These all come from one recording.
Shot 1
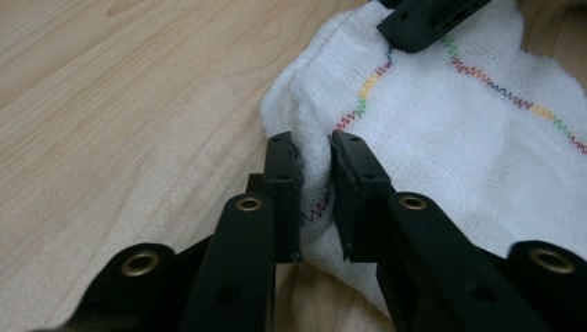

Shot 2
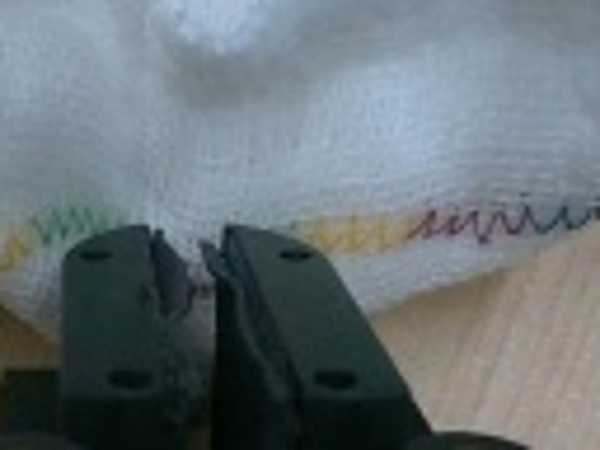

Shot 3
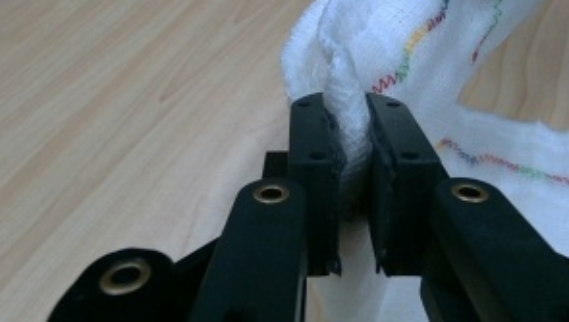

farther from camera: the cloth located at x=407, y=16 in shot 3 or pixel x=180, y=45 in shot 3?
Pixel x=180, y=45 in shot 3
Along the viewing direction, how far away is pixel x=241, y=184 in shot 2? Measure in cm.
10.4 cm
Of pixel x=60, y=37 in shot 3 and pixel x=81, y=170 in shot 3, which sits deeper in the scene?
Pixel x=60, y=37 in shot 3
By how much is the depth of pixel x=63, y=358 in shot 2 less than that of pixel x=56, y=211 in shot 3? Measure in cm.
14.3 cm
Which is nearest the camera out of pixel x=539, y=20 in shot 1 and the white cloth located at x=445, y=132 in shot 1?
The white cloth located at x=445, y=132 in shot 1
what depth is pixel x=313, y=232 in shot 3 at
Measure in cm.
8.1 cm
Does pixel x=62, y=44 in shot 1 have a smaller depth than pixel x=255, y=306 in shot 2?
No
